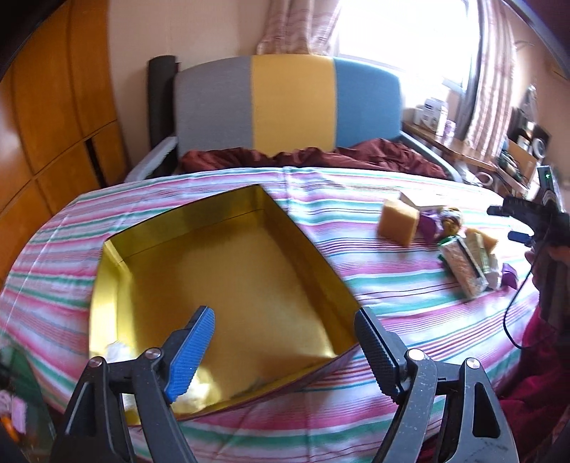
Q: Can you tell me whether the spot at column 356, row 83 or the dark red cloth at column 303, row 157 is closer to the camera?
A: dark red cloth at column 303, row 157
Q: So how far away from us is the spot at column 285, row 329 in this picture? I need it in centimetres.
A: 22.8
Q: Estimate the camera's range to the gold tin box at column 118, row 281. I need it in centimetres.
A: 26.4
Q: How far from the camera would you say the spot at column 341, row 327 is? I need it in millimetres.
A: 226
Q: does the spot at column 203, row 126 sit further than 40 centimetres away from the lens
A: Yep
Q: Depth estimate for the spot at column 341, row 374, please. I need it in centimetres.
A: 18.9
